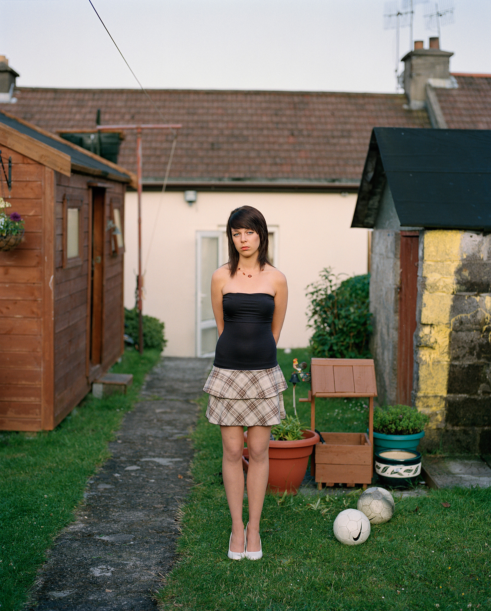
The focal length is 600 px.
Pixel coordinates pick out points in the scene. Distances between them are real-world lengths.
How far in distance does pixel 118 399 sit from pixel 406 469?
13.0 feet

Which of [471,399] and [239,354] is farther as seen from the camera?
[471,399]

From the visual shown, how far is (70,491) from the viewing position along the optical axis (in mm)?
4520

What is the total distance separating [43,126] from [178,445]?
9.27 m

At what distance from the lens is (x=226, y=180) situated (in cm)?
1154

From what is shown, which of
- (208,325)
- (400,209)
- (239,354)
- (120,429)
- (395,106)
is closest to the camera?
(239,354)

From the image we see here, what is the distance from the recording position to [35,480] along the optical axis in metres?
4.66

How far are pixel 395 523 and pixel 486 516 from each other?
2.02ft

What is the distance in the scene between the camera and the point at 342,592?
3.11m

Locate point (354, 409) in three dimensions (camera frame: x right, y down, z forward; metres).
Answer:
(1.21, 1.15, 6.68)

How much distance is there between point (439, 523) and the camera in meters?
3.86

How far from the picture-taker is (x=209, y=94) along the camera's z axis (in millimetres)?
13594

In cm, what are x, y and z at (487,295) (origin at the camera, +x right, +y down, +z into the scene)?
(201, -8, 499)

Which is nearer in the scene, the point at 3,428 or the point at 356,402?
the point at 3,428

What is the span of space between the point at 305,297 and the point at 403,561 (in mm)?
8649

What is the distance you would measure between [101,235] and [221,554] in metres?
5.45

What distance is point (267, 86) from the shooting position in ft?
53.0

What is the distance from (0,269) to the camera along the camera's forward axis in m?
5.66

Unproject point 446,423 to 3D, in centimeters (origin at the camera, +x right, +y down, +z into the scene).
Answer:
(170, 100, 510)

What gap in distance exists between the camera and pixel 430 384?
505 centimetres

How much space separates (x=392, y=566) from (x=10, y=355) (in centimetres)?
399

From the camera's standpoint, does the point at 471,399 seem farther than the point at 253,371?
Yes

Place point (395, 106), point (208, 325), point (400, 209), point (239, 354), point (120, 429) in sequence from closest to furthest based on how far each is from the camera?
point (239, 354) < point (400, 209) < point (120, 429) < point (208, 325) < point (395, 106)
